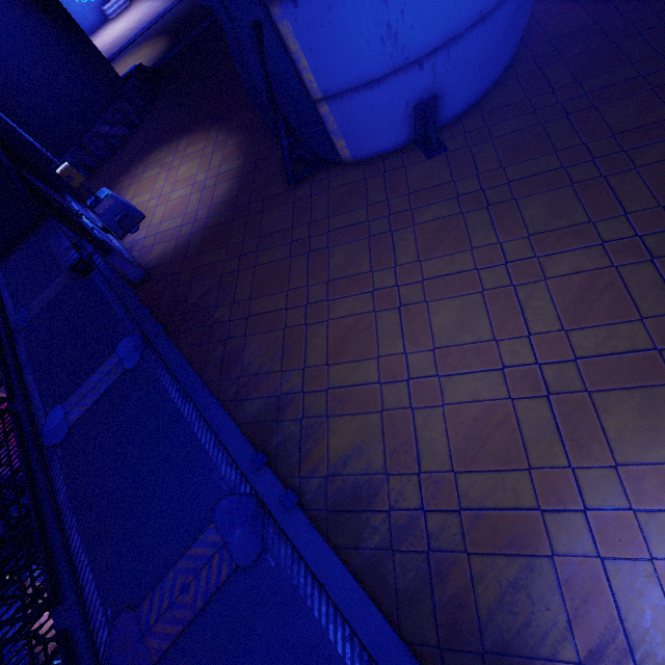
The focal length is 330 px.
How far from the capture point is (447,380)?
4887 millimetres

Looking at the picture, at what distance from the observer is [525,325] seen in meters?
4.86

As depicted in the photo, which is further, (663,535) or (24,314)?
(24,314)

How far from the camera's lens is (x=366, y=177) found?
7.55 metres

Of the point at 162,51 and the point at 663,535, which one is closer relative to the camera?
the point at 663,535

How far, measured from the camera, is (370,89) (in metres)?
6.17

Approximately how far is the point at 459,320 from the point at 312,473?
3263 millimetres

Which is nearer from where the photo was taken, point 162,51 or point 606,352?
point 606,352

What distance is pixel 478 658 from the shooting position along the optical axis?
3.49m

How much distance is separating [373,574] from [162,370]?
5619mm

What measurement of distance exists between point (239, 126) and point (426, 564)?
1246 cm

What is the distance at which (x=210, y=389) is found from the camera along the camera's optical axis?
6.36m

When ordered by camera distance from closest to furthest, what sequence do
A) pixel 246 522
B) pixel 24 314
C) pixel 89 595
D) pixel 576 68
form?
pixel 246 522 → pixel 89 595 → pixel 576 68 → pixel 24 314

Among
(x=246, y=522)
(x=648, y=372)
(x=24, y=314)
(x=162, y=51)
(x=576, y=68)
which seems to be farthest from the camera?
(x=162, y=51)

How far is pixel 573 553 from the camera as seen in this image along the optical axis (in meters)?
3.60

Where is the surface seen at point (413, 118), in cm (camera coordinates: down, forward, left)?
(-439, 684, -166)

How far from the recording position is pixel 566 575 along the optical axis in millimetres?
3543

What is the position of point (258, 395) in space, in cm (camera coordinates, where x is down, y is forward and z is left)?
(112, 592, 132)

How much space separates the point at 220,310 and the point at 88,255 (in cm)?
668

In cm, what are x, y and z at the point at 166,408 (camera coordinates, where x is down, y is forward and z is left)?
(153, 666, 332)

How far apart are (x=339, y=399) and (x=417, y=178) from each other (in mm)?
4905

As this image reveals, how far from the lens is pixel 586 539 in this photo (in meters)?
3.61

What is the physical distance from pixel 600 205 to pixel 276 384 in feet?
19.8
